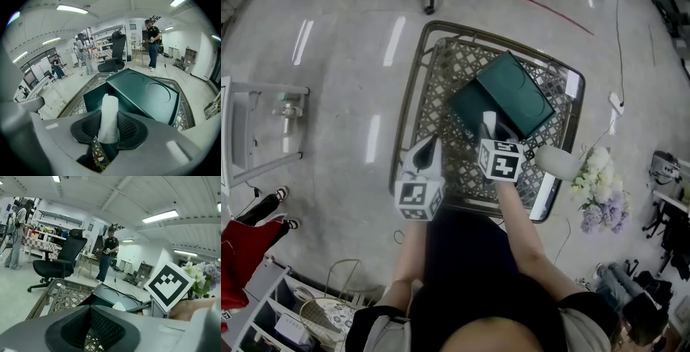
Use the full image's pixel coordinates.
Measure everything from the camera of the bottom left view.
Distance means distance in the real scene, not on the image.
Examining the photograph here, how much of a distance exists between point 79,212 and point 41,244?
5777mm

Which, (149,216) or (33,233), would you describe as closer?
(33,233)

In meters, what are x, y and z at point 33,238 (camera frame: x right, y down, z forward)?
(-1.569, -0.581, 1.097)

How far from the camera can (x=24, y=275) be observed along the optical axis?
0.963 m

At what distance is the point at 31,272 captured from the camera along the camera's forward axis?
116.1 centimetres

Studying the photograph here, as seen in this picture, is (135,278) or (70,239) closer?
(70,239)

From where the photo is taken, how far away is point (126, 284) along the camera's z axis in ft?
12.022

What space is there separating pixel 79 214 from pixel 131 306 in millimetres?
7093

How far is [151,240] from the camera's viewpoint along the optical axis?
14.724 feet

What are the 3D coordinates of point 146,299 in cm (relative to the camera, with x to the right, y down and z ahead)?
(143.9, 133.1, 282.7)

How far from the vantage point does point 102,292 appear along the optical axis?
1.093ft

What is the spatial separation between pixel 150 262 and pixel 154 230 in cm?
164.9

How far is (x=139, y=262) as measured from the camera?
4808 mm

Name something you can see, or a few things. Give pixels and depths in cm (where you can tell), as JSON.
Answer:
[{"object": "office chair", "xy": [59, 259]}, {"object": "box", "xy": [108, 295], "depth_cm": 33.5}]

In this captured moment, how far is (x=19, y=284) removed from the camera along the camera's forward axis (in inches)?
27.52

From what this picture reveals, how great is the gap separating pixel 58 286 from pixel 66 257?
881 millimetres

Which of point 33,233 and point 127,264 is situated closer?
point 33,233

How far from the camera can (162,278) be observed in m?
0.132
